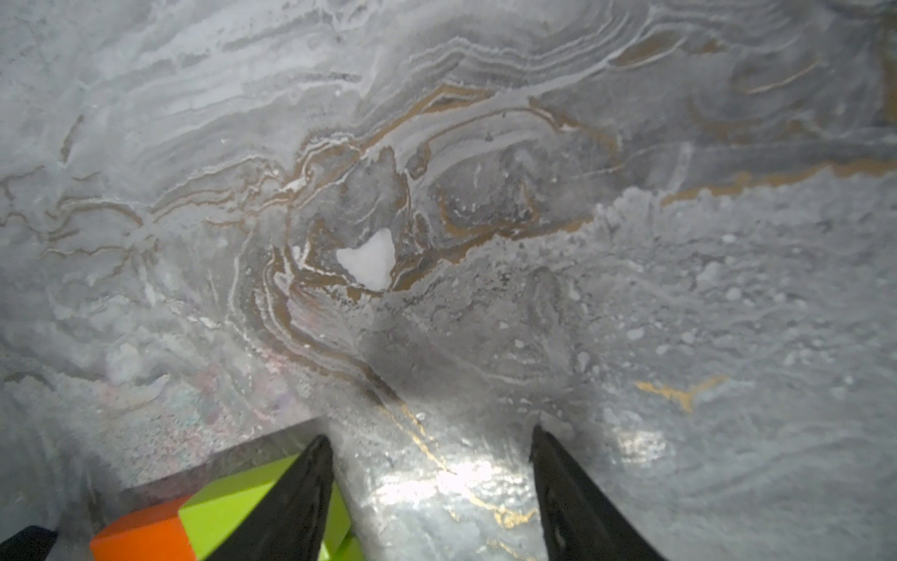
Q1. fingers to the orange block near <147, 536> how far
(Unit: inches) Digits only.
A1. 4.7

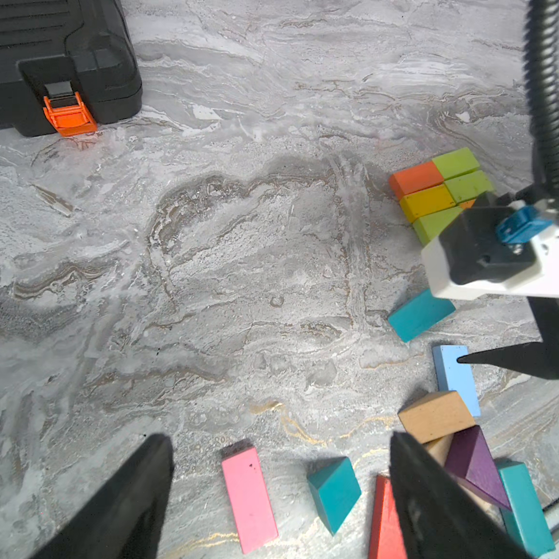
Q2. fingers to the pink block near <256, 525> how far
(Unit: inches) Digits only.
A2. 7.9

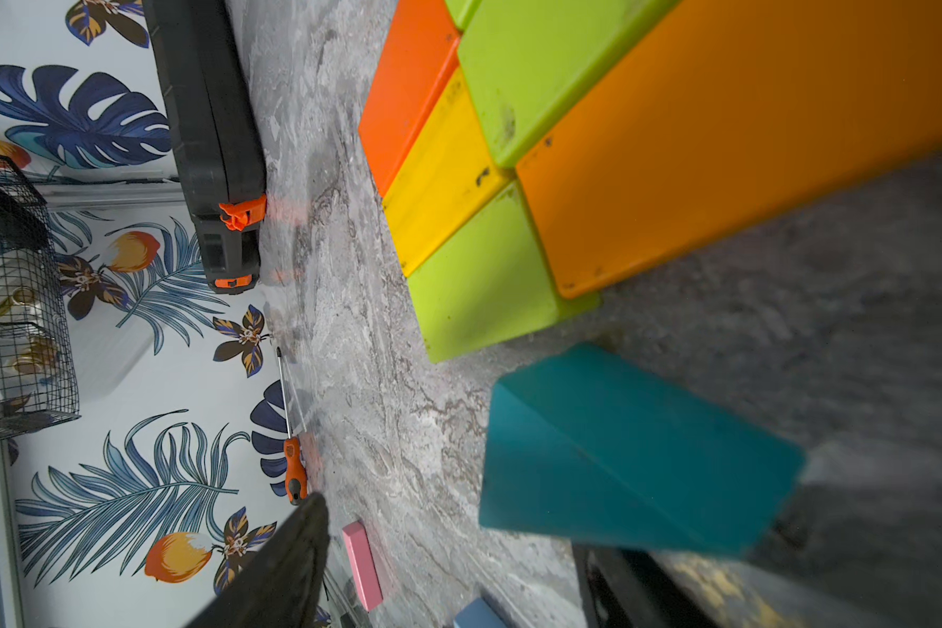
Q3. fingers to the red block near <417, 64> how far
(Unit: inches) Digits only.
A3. 4.4

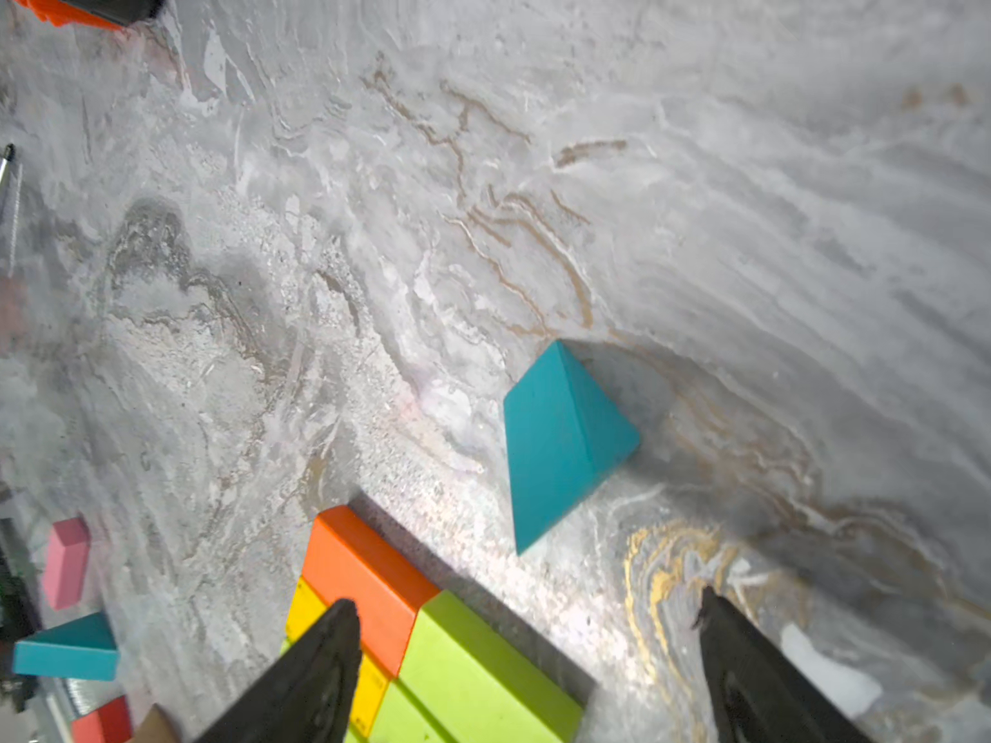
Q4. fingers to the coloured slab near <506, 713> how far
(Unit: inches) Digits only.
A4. 2.3

